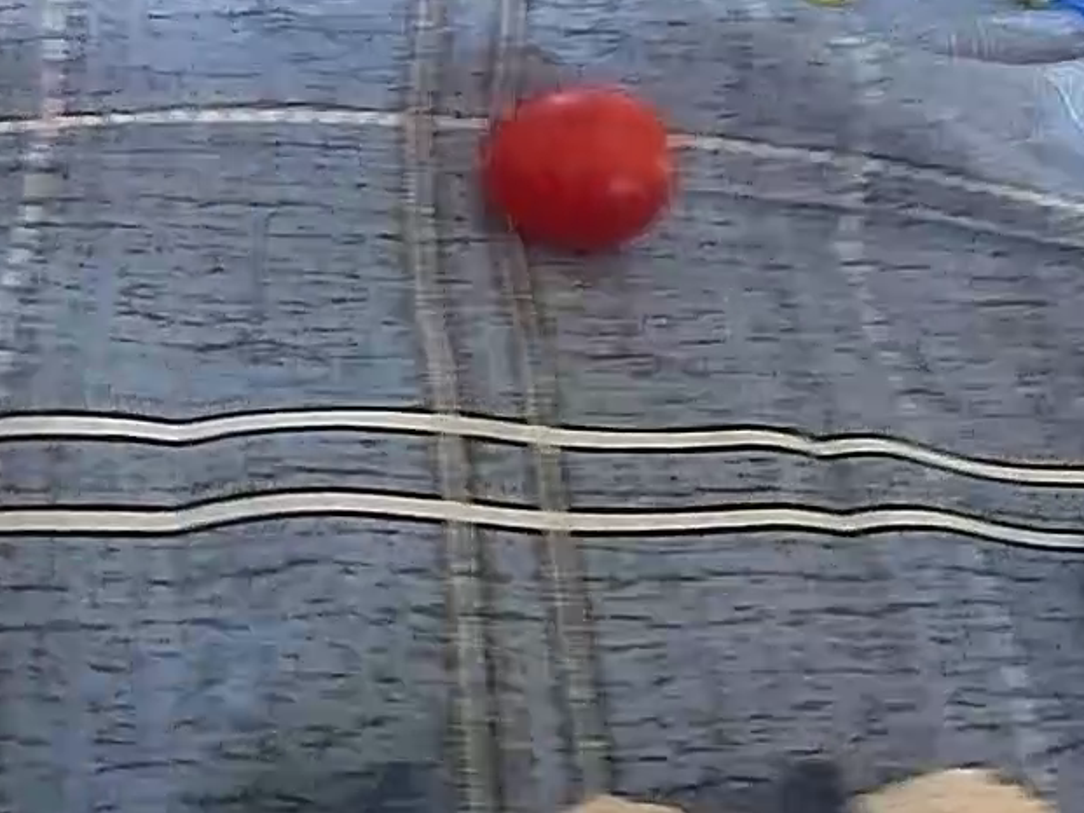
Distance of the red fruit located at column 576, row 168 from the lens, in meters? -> The distance from the camera to the red fruit located at column 576, row 168 is 0.170 meters.
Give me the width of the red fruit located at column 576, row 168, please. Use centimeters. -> A gripper closing on the red fruit located at column 576, row 168 needs an opening of about 3.2 centimeters.
